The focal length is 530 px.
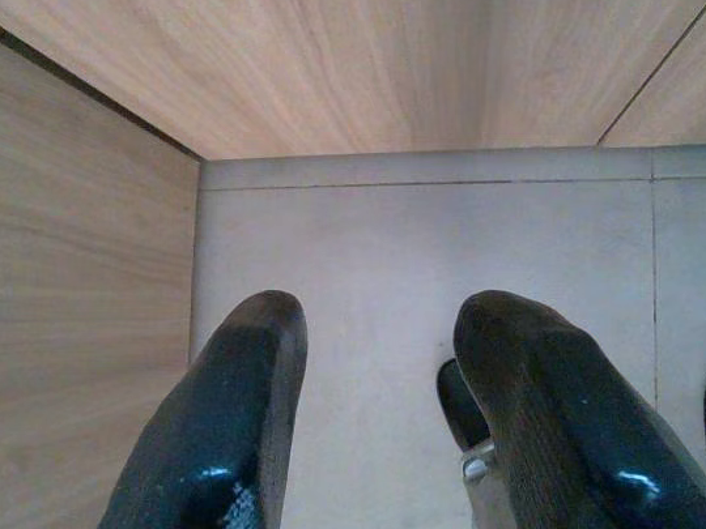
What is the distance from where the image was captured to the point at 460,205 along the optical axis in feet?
2.244

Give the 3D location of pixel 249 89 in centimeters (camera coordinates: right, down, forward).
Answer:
(-9.7, -16.3, 49.7)

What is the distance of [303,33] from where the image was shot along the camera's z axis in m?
0.400

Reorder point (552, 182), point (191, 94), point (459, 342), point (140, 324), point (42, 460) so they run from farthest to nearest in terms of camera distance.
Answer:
point (552, 182) > point (140, 324) > point (191, 94) > point (42, 460) > point (459, 342)

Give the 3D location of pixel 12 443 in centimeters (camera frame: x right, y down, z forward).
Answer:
(-27.3, 14.3, 42.0)

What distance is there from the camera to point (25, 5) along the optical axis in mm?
370

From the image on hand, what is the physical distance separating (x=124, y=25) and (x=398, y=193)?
1.273 feet

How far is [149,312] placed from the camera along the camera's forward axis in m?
0.610

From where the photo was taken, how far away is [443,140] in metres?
0.626

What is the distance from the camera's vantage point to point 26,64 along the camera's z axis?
43.1 centimetres

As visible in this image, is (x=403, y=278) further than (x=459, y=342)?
Yes

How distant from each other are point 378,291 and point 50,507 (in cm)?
41.9

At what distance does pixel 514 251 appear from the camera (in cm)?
67.1

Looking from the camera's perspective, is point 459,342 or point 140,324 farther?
point 140,324

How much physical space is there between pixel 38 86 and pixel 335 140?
30.7 cm

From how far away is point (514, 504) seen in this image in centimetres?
7.7

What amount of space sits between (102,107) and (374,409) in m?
0.464

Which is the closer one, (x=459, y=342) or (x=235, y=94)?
(x=459, y=342)

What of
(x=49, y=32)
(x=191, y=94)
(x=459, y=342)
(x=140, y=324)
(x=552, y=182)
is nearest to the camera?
(x=459, y=342)

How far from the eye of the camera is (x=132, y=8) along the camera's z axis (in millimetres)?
370

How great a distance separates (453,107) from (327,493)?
495mm

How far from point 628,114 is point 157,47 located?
1.465 feet

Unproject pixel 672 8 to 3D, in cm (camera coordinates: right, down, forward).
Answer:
(21.5, -17.2, 36.1)
